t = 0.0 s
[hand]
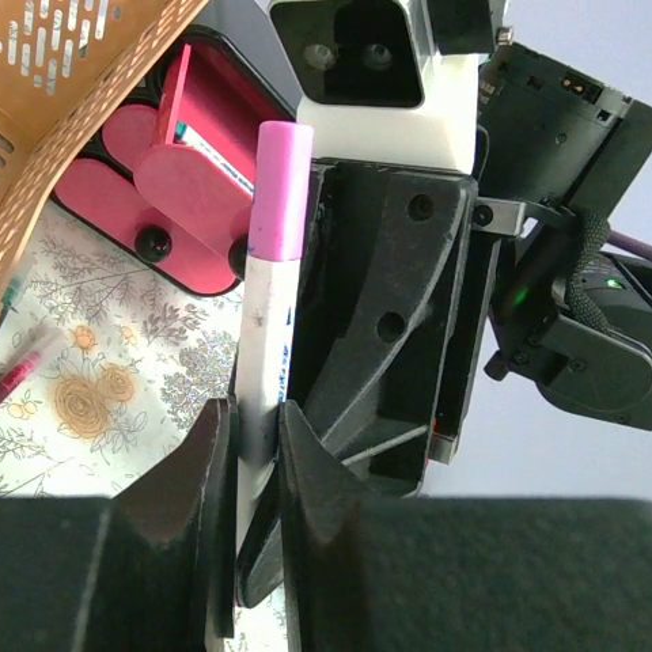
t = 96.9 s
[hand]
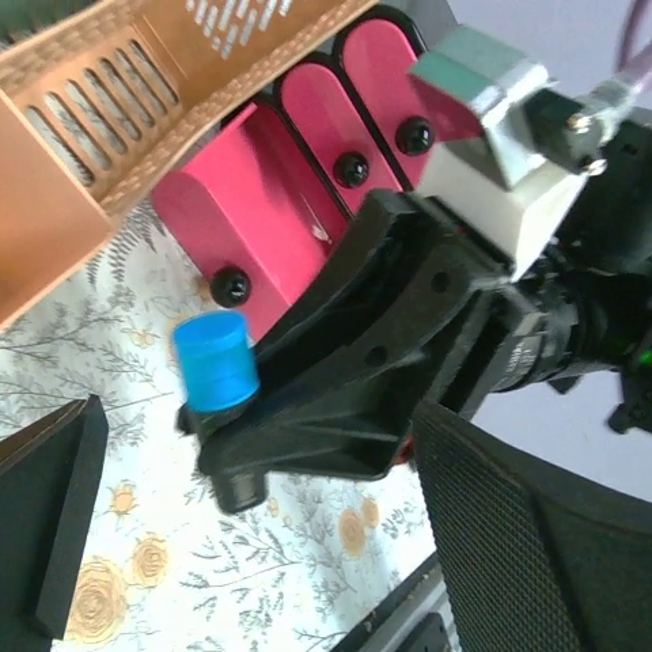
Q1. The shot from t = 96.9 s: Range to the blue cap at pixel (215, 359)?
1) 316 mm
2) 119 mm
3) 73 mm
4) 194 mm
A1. 4)

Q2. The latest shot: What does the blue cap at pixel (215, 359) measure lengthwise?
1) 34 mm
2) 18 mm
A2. 1)

